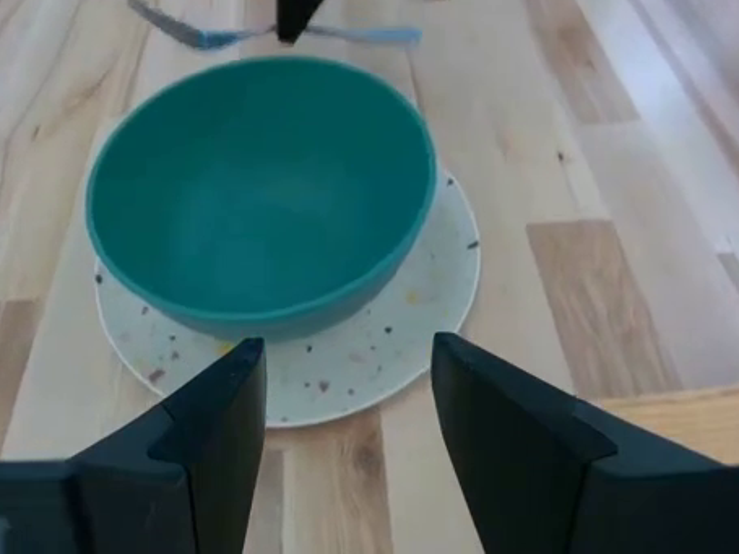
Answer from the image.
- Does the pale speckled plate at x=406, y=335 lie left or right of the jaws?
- For the pale speckled plate at x=406, y=335, it's right.
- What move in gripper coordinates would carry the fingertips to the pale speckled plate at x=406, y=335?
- It's 4.1 centimetres right, 6.0 centimetres down and 12.7 centimetres forward in the gripper's frame.
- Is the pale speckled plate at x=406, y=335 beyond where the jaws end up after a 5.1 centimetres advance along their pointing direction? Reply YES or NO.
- YES.
